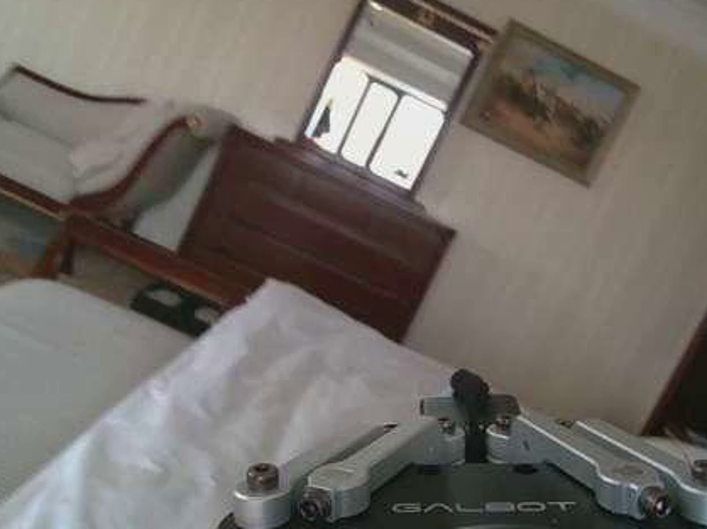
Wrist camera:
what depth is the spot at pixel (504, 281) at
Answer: Estimated at 360.6 centimeters.
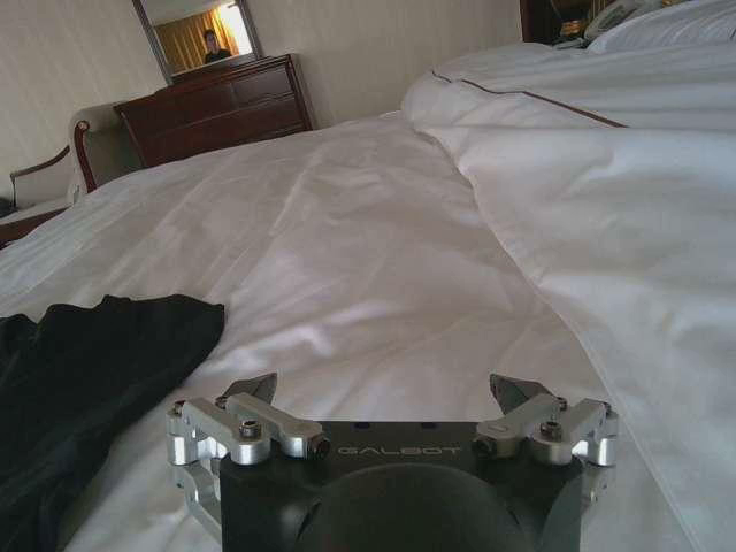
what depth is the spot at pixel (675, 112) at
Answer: Estimated at 40.9 centimeters.
